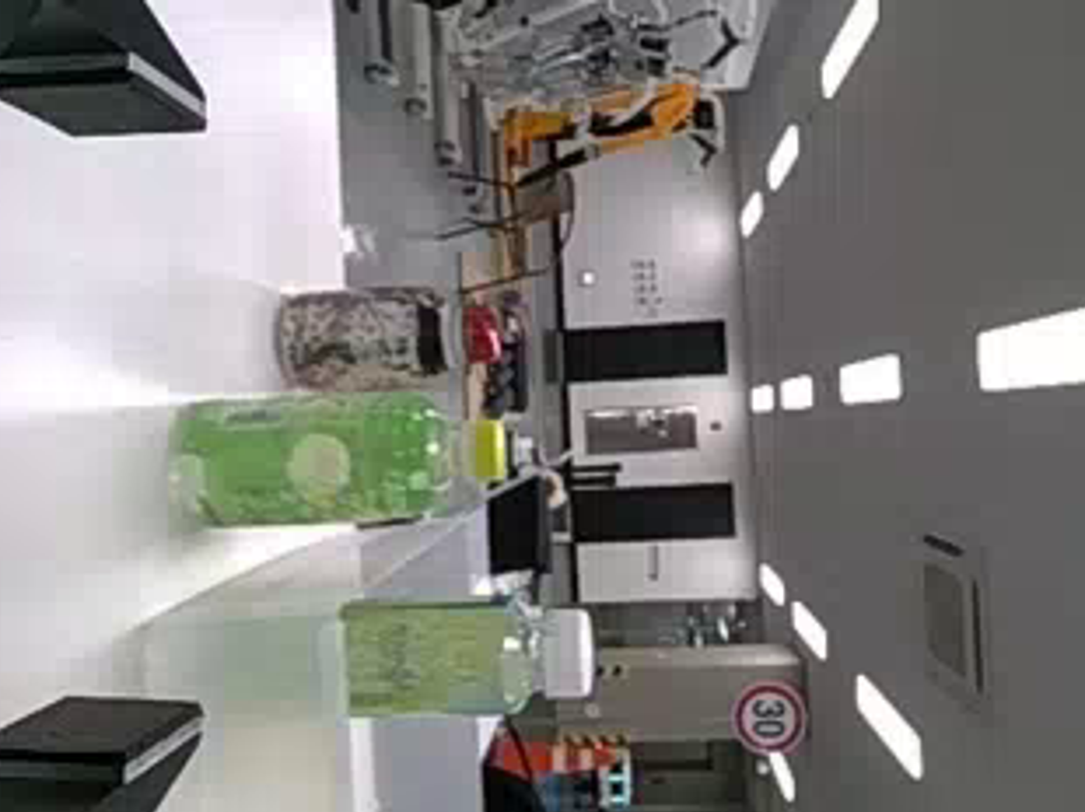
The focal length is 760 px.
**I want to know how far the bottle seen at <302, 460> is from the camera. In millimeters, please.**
345

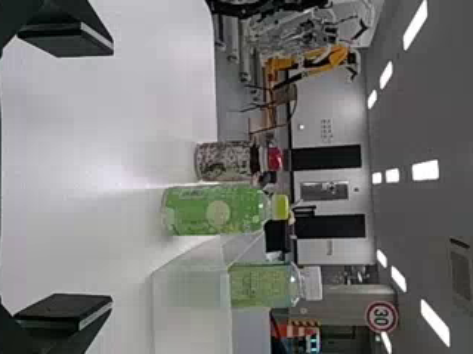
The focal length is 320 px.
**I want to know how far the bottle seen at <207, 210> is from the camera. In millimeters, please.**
379

